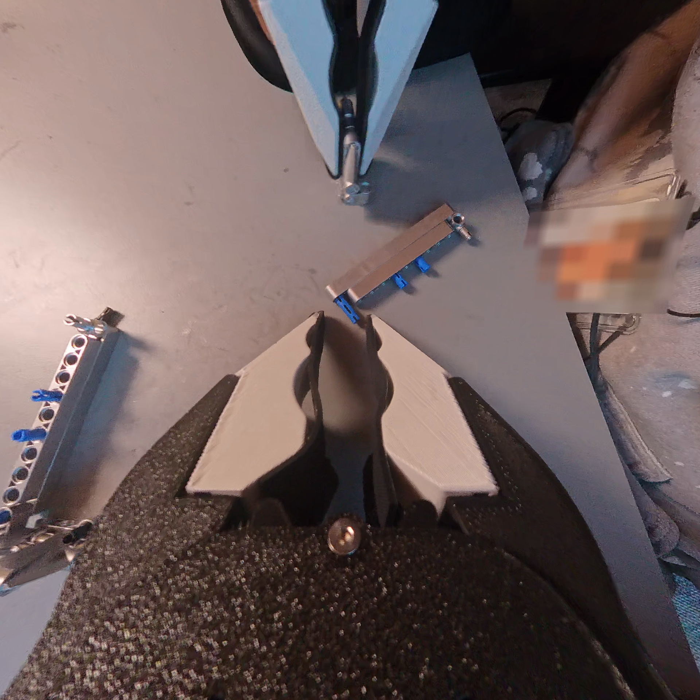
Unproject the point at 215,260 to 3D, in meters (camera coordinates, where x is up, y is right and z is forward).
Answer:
(0.048, -0.072, 0.158)

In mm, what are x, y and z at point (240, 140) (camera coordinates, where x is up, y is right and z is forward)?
(123, -64, 173)

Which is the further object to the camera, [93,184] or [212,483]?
[93,184]

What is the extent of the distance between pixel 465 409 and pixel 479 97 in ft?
0.70

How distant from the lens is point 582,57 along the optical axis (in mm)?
251

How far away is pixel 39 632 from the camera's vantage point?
0.396 feet

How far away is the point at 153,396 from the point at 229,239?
0.09 meters

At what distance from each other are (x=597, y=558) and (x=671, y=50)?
29.7cm

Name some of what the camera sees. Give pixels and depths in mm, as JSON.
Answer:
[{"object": "grey table", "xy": [170, 170], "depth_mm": 166}, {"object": "short grey beam", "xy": [397, 261], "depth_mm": 160}, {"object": "longer grey beam assembly", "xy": [57, 416], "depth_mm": 124}]

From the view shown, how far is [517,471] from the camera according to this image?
0.221 feet

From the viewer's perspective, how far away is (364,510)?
0.14 m

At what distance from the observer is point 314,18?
10.4 centimetres

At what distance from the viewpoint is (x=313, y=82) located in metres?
0.12

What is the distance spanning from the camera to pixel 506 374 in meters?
0.15

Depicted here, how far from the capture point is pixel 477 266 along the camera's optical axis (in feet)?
0.55

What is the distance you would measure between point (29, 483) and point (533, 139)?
0.34 meters

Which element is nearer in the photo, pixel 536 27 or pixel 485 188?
pixel 485 188

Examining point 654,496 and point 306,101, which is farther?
point 654,496
